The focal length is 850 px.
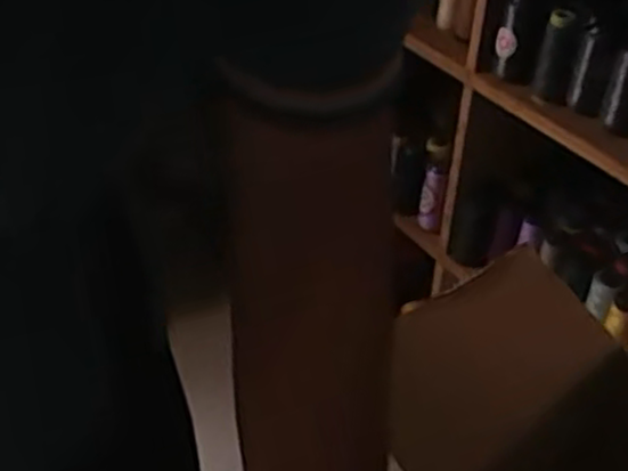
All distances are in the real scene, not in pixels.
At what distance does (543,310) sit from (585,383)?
69mm

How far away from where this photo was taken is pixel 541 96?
1.048m

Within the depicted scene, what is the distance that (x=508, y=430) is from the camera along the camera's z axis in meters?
0.743

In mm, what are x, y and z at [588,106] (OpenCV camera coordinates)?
(334, -156, 1005)

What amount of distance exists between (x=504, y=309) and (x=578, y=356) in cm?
8.1

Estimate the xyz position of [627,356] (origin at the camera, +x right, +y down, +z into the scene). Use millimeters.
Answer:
(246, 95, 660)

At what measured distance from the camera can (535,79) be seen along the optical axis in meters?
1.043

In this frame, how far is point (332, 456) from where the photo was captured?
34.5 centimetres

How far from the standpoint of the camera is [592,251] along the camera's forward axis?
3.740ft

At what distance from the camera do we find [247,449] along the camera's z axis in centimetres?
37.1

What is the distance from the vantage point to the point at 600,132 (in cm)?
99.6

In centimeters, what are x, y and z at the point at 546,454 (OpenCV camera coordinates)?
(19.6, 18.3, 71.7)

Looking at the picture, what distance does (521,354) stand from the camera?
0.738m

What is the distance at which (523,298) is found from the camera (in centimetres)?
73.7
